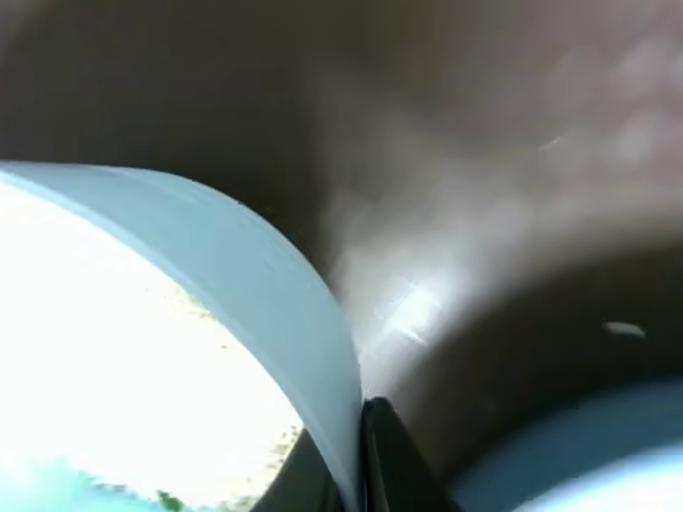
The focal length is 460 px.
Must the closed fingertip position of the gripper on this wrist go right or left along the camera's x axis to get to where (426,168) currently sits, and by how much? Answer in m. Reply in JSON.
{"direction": "right", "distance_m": 0.021}

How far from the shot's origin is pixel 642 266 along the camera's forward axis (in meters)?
0.13

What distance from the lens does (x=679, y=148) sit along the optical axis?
4.76 inches

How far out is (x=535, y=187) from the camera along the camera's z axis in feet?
0.42

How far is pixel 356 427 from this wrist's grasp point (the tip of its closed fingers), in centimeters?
1.3

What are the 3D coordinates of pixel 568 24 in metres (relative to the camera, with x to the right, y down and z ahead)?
(0.057, -0.058, 0.113)

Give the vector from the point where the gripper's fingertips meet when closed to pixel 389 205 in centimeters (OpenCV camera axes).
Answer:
(1.2, -4.8, 3.6)

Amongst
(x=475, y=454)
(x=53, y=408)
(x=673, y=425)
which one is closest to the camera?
(x=673, y=425)

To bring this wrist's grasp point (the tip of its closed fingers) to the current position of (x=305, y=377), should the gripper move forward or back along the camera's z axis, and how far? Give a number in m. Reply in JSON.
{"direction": "back", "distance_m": 0.023}

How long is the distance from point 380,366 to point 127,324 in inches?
2.96

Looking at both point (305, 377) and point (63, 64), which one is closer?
point (305, 377)

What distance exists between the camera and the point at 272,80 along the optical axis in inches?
4.79

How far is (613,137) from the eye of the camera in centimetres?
12.1

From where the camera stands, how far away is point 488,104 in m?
0.12

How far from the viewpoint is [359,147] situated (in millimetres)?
126

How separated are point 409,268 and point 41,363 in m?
0.10

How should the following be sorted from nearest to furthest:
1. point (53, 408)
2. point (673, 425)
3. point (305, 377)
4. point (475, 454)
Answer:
point (305, 377) → point (673, 425) → point (53, 408) → point (475, 454)

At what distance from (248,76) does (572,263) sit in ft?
0.34

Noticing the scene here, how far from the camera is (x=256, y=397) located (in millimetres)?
118

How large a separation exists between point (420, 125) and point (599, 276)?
0.07 metres

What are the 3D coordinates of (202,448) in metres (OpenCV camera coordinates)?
(-0.037, 0.052, 0.125)

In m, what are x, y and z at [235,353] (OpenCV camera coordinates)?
(-0.027, 0.025, 0.119)

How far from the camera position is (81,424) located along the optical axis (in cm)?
12.8

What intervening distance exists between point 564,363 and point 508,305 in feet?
0.09

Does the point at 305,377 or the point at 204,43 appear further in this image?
the point at 204,43

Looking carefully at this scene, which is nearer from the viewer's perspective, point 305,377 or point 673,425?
point 305,377

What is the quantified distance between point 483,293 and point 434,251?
20 millimetres
